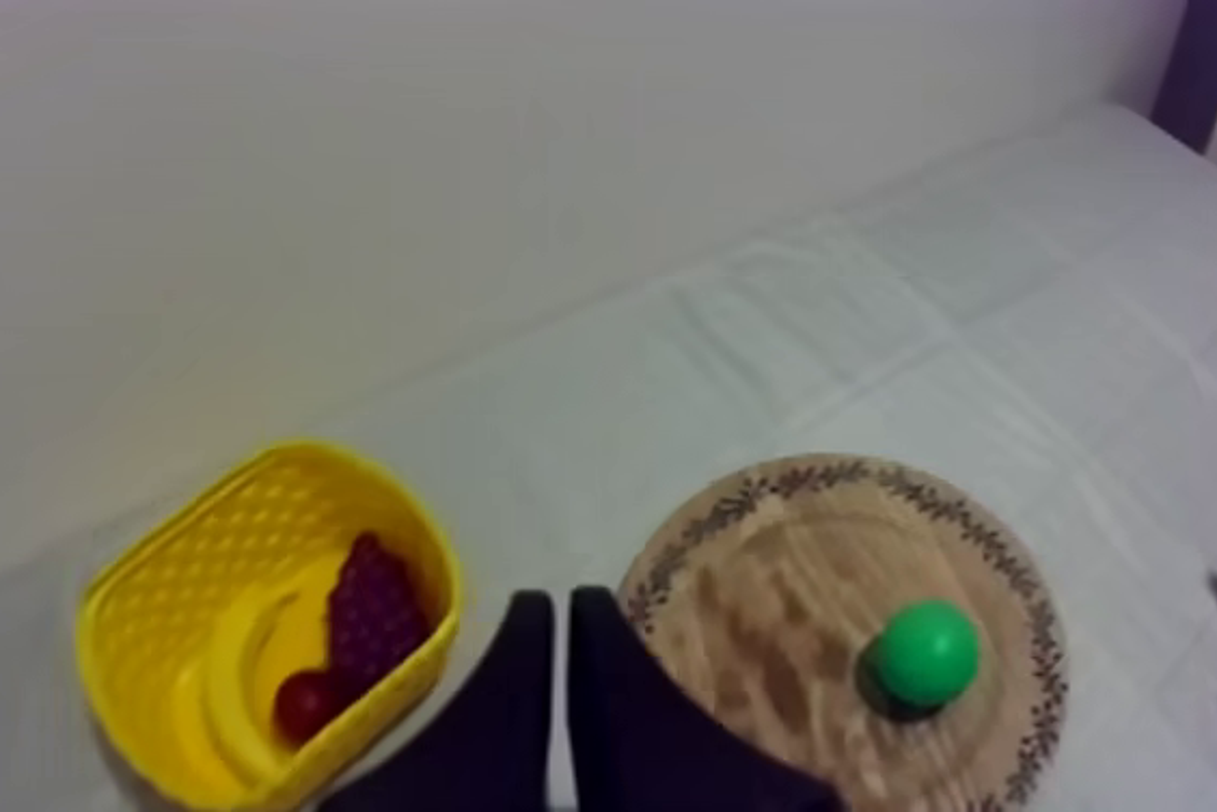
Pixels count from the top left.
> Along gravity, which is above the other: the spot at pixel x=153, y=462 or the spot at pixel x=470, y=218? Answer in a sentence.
Of the spot at pixel x=153, y=462 and the spot at pixel x=470, y=218, the spot at pixel x=470, y=218 is higher.
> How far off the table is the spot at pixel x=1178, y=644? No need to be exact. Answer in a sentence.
Relative to the table, the height of the spot at pixel x=1178, y=644 is 0 millimetres.
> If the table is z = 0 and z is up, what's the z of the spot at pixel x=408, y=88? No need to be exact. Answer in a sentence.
The spot at pixel x=408, y=88 is 249 millimetres above the table.
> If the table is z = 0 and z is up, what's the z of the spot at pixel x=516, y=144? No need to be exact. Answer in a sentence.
The spot at pixel x=516, y=144 is 178 millimetres above the table.
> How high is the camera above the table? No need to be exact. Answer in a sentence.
The lens's height over the table is 506 millimetres.
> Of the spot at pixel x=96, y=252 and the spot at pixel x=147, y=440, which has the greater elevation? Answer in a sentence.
Of the spot at pixel x=96, y=252 and the spot at pixel x=147, y=440, the spot at pixel x=96, y=252 is higher.
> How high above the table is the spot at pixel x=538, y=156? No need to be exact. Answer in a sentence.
The spot at pixel x=538, y=156 is 161 millimetres above the table.
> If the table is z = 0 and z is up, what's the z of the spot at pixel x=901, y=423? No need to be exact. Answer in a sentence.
Measured up from the table, the spot at pixel x=901, y=423 is at 0 millimetres.
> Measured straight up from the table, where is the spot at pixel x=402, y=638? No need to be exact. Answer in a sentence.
The spot at pixel x=402, y=638 is 41 millimetres above the table.
